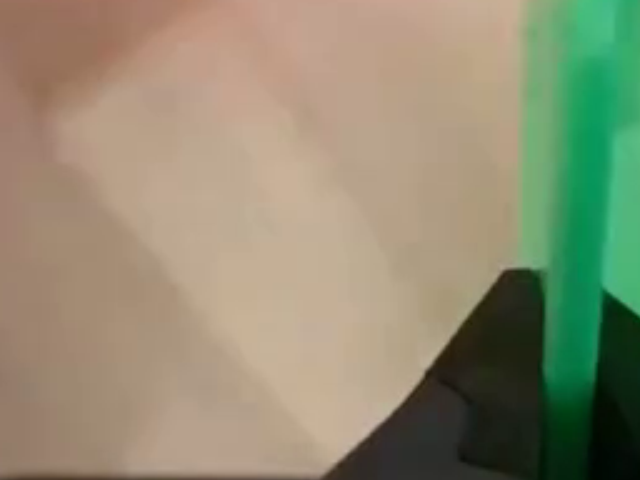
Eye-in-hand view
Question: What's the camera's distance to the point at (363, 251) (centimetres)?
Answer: ~18.9 centimetres

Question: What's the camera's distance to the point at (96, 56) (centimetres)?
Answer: ~17.2 centimetres

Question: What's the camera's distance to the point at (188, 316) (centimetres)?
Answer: ~19.6 centimetres

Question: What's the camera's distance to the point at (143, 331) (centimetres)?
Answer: ~19.8 centimetres

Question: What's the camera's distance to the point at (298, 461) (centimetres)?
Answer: ~21.2 centimetres

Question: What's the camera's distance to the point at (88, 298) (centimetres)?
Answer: ~19.4 centimetres

